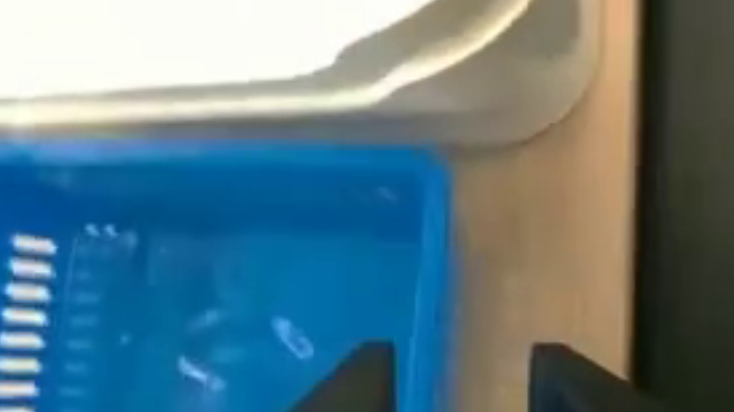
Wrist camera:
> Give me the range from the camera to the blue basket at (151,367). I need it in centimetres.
approx. 24 centimetres
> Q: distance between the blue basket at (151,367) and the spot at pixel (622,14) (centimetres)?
approx. 16 centimetres
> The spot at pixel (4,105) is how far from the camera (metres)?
approx. 0.18 metres
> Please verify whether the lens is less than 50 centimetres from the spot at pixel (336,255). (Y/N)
Y
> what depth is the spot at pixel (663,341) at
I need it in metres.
approx. 0.24 metres
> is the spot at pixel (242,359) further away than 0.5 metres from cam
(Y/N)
N
